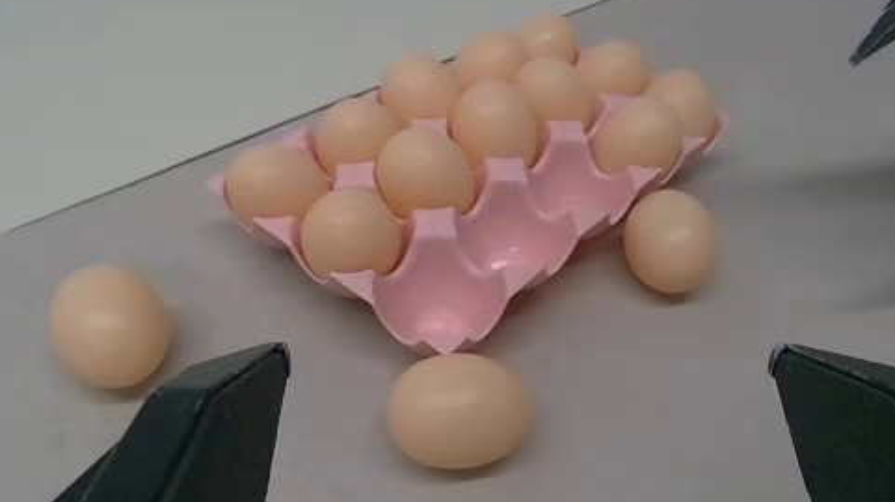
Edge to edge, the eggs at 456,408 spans 1.9 inches.
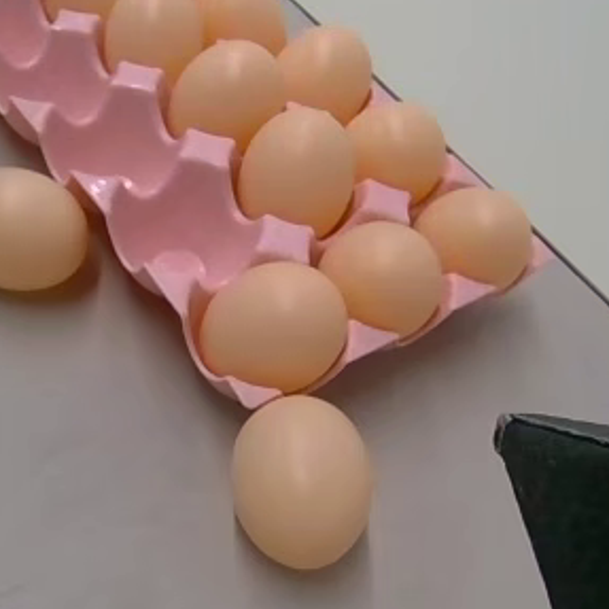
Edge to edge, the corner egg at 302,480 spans 1.4 inches.
